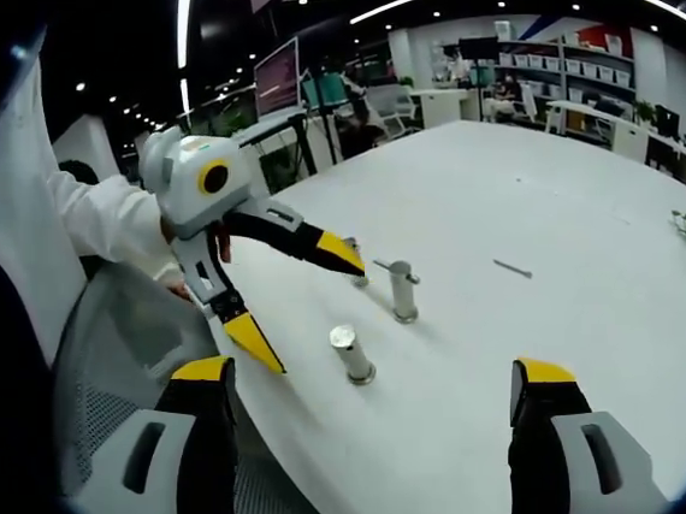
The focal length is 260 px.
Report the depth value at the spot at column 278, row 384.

0.221m

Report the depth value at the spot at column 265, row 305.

0.315m

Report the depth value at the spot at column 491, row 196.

0.390m

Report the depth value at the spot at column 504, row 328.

0.202m

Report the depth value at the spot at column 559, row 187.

0.363m

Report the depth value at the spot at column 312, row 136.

2.036m

